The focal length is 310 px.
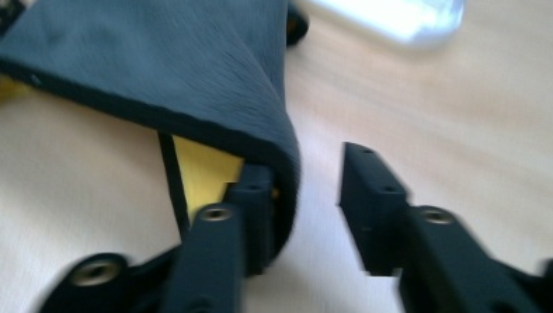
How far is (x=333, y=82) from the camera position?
203 millimetres

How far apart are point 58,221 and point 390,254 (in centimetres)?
14.4

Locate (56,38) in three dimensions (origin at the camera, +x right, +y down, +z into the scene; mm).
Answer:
(-112, -60, 157)

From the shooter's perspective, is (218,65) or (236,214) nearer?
(236,214)

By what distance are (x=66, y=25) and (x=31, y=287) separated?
0.130 metres

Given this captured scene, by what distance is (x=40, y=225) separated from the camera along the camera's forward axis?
0.459 ft

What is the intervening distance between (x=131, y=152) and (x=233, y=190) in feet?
0.360

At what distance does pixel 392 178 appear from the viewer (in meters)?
0.081

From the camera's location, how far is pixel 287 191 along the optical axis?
97 mm

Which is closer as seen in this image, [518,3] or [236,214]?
[236,214]

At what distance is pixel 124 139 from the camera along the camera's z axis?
168 mm

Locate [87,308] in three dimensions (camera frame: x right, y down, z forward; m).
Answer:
(-0.032, 0.026, 0.053)

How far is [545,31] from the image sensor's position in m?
0.255

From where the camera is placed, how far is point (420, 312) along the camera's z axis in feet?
0.212

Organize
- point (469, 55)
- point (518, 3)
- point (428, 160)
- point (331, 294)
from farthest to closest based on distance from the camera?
point (518, 3)
point (469, 55)
point (428, 160)
point (331, 294)

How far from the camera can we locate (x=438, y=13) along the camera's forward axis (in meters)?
0.235

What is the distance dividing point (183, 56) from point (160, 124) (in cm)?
4.4

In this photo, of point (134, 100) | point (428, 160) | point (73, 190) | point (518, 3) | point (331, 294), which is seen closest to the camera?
point (134, 100)

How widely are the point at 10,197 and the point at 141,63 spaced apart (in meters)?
0.091

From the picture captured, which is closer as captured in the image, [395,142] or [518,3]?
[395,142]

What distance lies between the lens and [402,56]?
0.731 ft

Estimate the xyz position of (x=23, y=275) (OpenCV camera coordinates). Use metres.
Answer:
(-0.105, 0.049, 0.128)
